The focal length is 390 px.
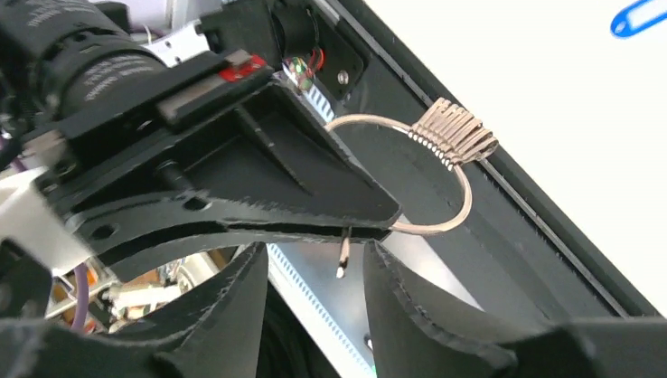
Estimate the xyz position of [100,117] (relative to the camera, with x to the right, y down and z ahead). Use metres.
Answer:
(-0.084, -0.026, 0.137)

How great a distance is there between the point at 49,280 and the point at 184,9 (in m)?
0.617

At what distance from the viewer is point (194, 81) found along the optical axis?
6.21 inches

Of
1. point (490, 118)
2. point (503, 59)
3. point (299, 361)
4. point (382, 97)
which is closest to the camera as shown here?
point (503, 59)

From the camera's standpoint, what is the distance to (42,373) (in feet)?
0.097

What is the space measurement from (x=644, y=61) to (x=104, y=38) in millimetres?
357

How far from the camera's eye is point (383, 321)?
3.57 inches

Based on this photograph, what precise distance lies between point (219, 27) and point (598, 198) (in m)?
0.401

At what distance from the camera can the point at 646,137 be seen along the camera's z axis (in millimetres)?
314

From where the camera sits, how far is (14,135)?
177mm

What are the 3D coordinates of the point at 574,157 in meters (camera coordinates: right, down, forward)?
(0.214, -0.028, 0.354)

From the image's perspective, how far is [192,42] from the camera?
40.8 centimetres

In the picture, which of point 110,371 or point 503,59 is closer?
point 110,371

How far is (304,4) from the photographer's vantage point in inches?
18.90

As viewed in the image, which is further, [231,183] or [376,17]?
[376,17]

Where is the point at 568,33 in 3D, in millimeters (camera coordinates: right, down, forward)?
(188, -124, 320)

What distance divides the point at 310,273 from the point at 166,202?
0.624 meters

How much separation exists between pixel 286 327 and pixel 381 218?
0.813 metres

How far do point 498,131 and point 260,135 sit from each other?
30.1cm

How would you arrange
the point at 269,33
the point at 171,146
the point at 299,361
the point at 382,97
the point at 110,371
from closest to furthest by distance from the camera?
the point at 110,371 < the point at 171,146 < the point at 269,33 < the point at 382,97 < the point at 299,361

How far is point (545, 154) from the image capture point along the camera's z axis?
0.369 meters

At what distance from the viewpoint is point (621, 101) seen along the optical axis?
1.034ft

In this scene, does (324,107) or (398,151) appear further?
(324,107)
